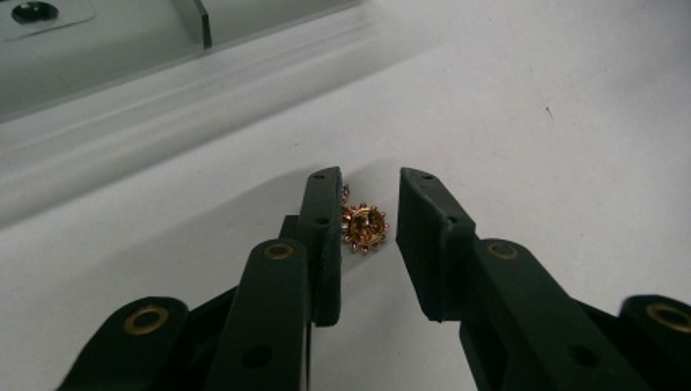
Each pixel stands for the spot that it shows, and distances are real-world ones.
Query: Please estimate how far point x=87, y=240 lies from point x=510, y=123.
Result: Somewhere around 14.6 cm.
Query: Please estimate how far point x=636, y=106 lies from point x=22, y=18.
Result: Somewhere around 23.1 cm.
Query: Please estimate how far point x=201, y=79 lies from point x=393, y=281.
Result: Somewhere around 8.6 cm.
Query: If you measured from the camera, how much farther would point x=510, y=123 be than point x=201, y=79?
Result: Estimated 3.4 cm.
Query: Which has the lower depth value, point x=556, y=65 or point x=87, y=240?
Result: Point x=87, y=240 is closer to the camera.
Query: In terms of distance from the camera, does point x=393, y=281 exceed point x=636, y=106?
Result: nope
